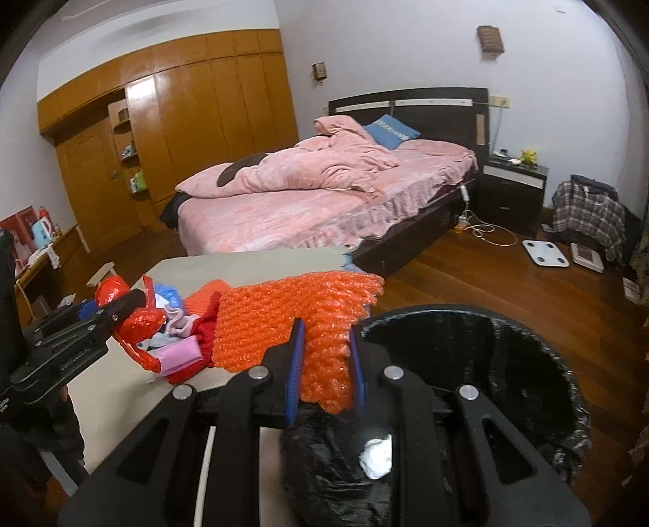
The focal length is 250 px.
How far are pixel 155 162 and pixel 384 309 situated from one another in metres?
3.033

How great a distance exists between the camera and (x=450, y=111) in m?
1.586

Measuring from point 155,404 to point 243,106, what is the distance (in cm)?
353.5

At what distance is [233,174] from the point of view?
1.345 meters

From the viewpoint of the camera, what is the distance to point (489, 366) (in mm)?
271

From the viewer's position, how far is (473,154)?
5.137ft

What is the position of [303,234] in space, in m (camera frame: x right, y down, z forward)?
(-0.077, -0.106, 0.844)

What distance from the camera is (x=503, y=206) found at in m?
1.375

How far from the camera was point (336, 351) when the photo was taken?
10.0 cm

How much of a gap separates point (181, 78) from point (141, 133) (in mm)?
859

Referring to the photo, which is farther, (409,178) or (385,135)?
(385,135)

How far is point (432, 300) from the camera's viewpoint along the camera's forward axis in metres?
1.041

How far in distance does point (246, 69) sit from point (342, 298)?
376.6 cm

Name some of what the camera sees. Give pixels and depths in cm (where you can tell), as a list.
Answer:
- orange foam net (289, 318)
- white crumpled wad (377, 458): 27.9 cm
- black-lined trash bin (479, 365): 28.3 cm

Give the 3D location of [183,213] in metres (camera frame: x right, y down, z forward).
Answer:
(-0.899, -0.332, 1.365)

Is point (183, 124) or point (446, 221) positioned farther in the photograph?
point (183, 124)

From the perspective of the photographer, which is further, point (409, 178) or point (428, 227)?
point (428, 227)

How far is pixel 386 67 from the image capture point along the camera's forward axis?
1.824m
